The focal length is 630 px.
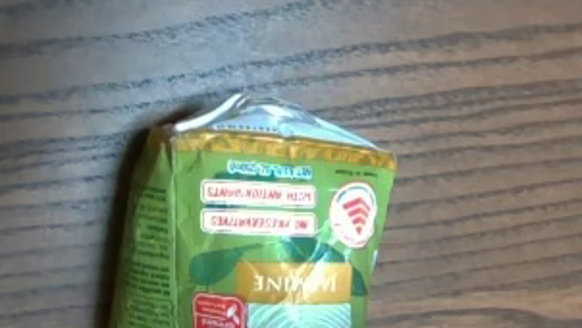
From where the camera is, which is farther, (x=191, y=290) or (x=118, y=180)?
(x=118, y=180)

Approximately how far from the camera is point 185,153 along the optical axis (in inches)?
5.17

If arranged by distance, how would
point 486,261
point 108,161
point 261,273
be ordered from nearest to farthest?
point 261,273
point 108,161
point 486,261

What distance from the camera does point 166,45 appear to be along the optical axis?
169mm

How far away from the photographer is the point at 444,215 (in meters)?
0.201

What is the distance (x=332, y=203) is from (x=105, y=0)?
0.080 metres

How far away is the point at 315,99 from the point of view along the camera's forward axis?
0.184m

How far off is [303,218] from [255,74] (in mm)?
59

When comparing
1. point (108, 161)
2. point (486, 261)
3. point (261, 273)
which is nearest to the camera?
point (261, 273)

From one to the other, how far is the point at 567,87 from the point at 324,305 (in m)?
0.137

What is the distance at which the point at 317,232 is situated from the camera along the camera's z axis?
134 mm

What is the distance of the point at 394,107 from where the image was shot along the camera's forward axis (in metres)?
0.193

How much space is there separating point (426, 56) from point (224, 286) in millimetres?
104

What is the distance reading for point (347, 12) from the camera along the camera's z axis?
0.186m

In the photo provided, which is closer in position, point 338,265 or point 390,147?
point 338,265

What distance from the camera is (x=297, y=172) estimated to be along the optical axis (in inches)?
5.27

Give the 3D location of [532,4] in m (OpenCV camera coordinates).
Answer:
(0.084, -0.055, 0.210)

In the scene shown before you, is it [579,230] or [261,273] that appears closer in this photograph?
[261,273]

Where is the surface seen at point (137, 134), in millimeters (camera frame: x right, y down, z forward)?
(-40, -8, 167)

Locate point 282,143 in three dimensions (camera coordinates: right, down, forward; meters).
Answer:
(-0.002, -0.004, 0.135)

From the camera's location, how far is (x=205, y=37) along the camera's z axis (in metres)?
0.172

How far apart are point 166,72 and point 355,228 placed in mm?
68
